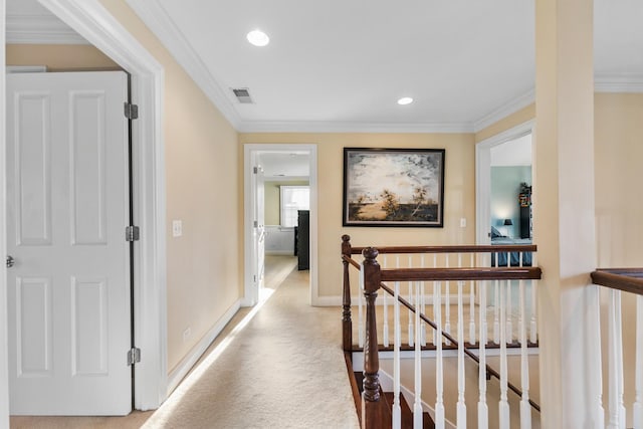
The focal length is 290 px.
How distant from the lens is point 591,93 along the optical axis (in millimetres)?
1265

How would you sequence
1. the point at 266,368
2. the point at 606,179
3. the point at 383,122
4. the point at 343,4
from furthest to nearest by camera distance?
the point at 383,122 → the point at 606,179 → the point at 266,368 → the point at 343,4

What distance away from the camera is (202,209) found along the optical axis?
99.2 inches

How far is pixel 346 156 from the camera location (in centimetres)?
370

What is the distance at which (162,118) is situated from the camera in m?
1.81

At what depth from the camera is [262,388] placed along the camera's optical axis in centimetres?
194

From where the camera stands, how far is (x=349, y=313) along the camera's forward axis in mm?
2422

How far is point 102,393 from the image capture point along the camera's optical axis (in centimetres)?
168

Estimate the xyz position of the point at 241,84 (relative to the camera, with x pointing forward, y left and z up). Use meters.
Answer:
(2.67, 0.74, 1.21)

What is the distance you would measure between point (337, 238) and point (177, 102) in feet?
7.78

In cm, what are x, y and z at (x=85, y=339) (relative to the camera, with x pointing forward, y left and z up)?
(167, 137, -73)

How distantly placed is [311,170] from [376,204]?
95cm

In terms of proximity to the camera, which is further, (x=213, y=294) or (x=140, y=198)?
(x=213, y=294)

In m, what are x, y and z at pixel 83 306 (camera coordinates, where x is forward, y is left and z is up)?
(1.67, 1.38, -0.54)

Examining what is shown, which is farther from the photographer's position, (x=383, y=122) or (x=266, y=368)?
(x=383, y=122)

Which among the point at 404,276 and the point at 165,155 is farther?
the point at 165,155

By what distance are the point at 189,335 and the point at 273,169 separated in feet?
16.9

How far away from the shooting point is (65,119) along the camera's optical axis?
5.41ft

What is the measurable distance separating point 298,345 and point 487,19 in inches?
109

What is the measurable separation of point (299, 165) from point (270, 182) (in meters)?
2.05

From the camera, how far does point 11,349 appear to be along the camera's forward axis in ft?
5.41

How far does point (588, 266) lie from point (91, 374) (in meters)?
2.64

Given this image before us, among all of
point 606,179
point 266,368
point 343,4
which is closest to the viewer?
point 343,4
